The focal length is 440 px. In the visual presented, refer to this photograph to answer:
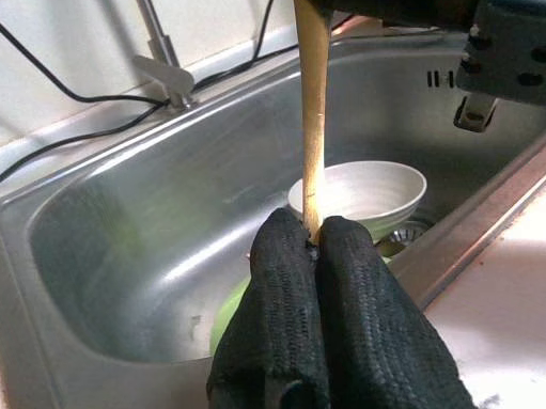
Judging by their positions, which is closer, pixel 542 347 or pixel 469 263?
pixel 542 347

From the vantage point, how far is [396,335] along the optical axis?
0.061 m

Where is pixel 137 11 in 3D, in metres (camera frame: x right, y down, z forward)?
(-0.175, -0.249, 0.560)

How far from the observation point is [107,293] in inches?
17.50

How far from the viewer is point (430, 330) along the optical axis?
6.5cm

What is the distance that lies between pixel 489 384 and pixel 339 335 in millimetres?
115

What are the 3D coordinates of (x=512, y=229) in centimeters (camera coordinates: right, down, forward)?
(11.7, 1.2, 20.9)

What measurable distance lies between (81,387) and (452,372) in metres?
0.187

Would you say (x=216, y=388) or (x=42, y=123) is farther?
(x=42, y=123)

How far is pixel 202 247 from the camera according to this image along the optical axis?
1.808ft

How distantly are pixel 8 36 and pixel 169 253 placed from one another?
27.7 cm

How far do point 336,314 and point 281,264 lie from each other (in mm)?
13

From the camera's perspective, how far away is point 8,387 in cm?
20.9

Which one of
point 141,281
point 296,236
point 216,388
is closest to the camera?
point 216,388

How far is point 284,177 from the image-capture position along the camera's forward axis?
2.019ft

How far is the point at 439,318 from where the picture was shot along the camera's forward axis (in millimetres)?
176

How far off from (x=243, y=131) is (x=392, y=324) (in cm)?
52.0

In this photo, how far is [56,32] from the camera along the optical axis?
0.514 meters

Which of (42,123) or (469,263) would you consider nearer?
(469,263)

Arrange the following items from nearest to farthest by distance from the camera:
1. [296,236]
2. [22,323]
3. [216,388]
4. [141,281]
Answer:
[216,388], [296,236], [22,323], [141,281]

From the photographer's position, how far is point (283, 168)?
61.2cm

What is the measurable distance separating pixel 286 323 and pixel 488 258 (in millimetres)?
166

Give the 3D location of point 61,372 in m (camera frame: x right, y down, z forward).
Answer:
(-0.104, 0.083, 0.209)
